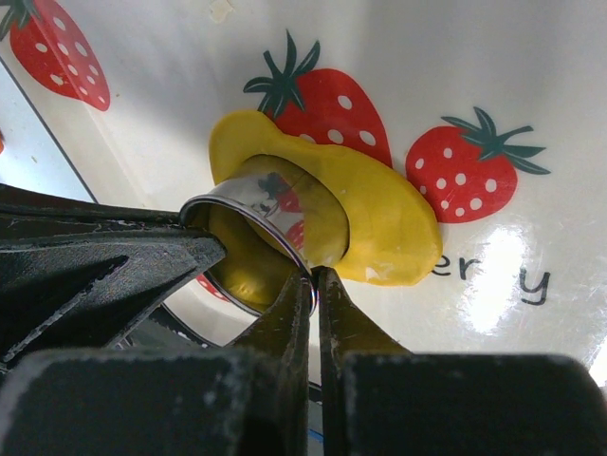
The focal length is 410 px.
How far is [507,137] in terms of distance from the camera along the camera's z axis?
10.5 cm

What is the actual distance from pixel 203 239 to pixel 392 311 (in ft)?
0.281

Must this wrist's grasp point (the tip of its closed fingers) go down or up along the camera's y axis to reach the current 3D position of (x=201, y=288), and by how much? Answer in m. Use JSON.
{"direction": "down", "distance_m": 0.022}

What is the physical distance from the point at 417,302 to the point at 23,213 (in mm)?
146

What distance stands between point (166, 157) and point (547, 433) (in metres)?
0.193

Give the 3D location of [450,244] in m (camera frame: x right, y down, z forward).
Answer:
(0.050, 0.006, 0.137)

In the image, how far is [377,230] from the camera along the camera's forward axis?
145mm

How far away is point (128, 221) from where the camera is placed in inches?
5.94

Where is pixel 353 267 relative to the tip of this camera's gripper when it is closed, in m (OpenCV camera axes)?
(0.016, -0.002, 0.017)

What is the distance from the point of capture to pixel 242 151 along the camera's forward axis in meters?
0.160

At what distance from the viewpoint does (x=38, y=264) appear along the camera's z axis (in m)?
0.136

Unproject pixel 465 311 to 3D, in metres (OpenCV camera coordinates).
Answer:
(0.062, 0.032, 0.153)

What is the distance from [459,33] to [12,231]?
138 mm

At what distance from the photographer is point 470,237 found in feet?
0.431

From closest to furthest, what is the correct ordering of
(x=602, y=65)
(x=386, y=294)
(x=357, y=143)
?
1. (x=602, y=65)
2. (x=357, y=143)
3. (x=386, y=294)

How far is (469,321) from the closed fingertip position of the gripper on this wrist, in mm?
63

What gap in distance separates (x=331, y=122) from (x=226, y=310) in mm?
175

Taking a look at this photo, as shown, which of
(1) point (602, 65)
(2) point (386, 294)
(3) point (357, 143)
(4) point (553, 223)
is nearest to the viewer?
(1) point (602, 65)

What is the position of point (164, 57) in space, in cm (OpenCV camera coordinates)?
(-5.3, -6.5, 15.6)

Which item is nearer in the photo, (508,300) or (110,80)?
(508,300)

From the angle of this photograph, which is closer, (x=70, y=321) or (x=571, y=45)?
(x=571, y=45)

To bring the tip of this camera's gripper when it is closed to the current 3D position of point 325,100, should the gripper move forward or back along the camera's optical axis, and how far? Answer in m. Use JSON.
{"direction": "back", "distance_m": 0.020}

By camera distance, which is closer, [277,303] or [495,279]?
[277,303]

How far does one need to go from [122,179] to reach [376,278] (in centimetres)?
15.4

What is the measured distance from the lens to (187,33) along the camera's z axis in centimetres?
14.2

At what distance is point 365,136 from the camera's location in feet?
0.424

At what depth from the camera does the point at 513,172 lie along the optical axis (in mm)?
110
